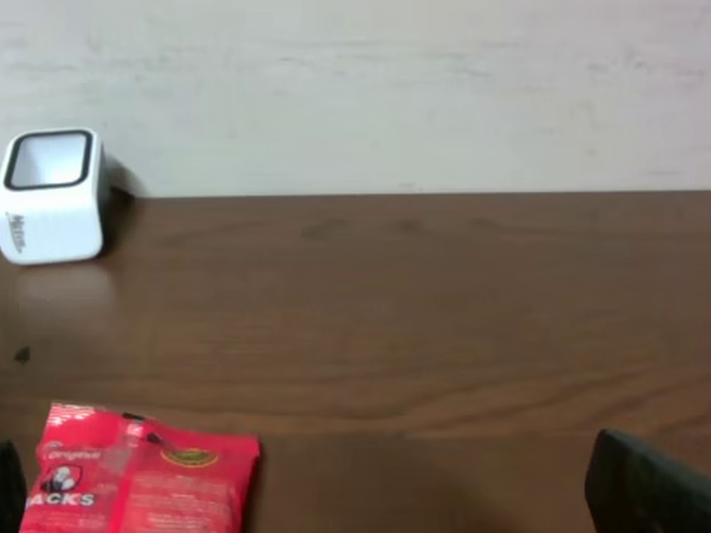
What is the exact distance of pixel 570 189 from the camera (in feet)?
2.085

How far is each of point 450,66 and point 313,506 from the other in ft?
1.437

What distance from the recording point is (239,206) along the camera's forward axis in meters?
0.585

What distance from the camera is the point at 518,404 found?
34.5cm

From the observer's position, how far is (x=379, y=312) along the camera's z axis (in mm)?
424

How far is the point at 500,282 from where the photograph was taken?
0.467 meters

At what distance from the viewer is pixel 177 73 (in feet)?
1.774

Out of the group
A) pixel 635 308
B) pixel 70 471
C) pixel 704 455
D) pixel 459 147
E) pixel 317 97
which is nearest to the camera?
pixel 70 471

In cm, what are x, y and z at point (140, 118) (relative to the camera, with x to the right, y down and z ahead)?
(-22.0, -15.2, 55.8)

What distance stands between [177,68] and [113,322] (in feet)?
0.896

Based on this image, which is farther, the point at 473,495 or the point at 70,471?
the point at 473,495

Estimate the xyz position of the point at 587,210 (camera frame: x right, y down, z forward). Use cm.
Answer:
(23.1, -5.6, 59.2)

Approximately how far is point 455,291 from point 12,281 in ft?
1.206

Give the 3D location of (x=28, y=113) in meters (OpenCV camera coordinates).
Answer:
(-0.335, -0.158, 0.545)

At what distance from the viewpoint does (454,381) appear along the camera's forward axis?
36.1 cm

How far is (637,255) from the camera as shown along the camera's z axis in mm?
514

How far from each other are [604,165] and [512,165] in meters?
0.097

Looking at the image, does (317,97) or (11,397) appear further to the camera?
(317,97)

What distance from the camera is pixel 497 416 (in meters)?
0.336

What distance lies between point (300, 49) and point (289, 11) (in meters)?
0.035

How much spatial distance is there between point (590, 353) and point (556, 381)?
1.69 inches

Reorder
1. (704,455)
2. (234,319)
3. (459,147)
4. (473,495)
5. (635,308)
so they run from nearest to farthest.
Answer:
(473,495) < (704,455) < (234,319) < (635,308) < (459,147)
